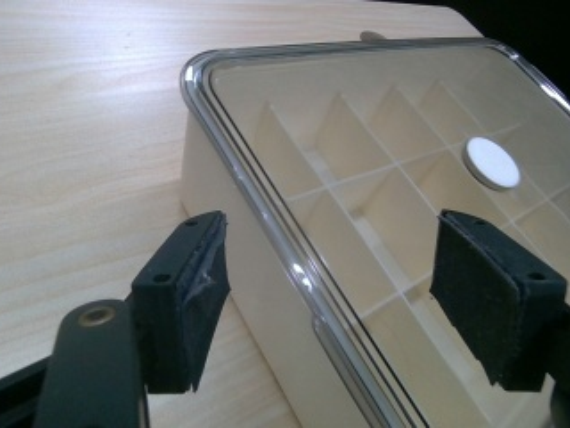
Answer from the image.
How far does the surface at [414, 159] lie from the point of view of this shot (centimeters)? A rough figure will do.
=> 24
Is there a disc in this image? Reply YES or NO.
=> YES
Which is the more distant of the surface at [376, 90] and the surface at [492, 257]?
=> surface at [376, 90]
